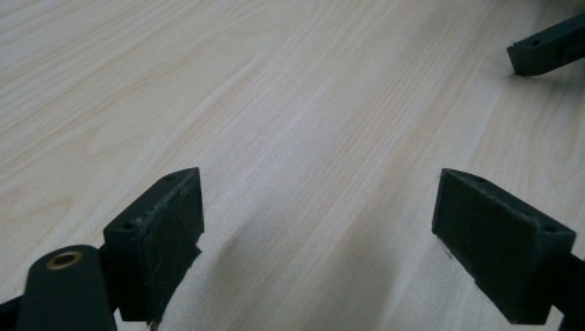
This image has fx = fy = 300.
What's the straight distance from the surface at <559, 163> over to the surface at <455, 286>? [inches] Round it.
3 in.
Find the depth of the surface at <331, 242>. [inches] Round it.
5 in.
So how far away from us is the surface at <204, 214> in this picture? [inches] Round it.
5 in.
Which one's further back, the surface at <559, 163> or the surface at <455, 286>?
The surface at <559, 163>.
Along the viewing direction, how far away is the surface at <283, 14>? [inches] Round it.
7 in.
What's the z-distance of the surface at <382, 259> from the camera? [inches] Round it.
5 in.
How far away does the surface at <512, 266> sit from the point where this was shot? [inches] Round it.
3 in.
